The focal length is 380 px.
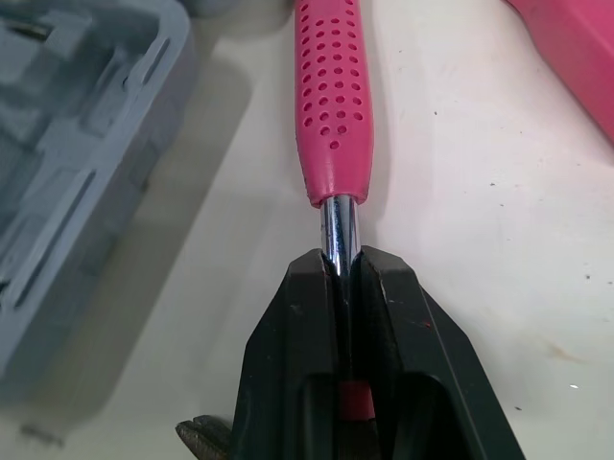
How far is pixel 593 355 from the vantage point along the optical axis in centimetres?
9.1

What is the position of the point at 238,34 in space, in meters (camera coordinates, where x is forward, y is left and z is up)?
(0.125, 0.023, 0.065)

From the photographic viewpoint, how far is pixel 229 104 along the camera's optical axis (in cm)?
11.7

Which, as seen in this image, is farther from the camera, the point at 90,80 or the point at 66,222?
the point at 90,80

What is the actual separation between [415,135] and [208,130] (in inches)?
2.48

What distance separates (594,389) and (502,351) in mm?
22

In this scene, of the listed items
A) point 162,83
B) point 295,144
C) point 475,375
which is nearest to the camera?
point 475,375

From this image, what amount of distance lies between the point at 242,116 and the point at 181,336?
0.218 ft

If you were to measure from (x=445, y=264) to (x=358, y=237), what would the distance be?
2.7 cm

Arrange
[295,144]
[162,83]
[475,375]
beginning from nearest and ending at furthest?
[475,375], [162,83], [295,144]

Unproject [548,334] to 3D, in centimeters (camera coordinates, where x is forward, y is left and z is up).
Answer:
(9.3, -6.0, -2.6)

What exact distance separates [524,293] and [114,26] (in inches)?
5.23

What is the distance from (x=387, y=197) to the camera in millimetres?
108

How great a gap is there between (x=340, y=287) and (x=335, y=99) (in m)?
0.051

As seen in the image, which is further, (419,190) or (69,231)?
(419,190)

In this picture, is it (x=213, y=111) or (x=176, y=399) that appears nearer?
(x=176, y=399)

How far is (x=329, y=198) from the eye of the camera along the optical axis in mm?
96

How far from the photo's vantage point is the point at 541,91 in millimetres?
117

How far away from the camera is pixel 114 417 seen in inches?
3.52

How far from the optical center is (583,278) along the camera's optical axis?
97mm

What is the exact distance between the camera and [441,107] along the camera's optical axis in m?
0.117

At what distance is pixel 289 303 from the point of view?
6.8cm

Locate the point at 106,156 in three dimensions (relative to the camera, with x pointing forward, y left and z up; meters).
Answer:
(0.083, 0.045, 0.016)
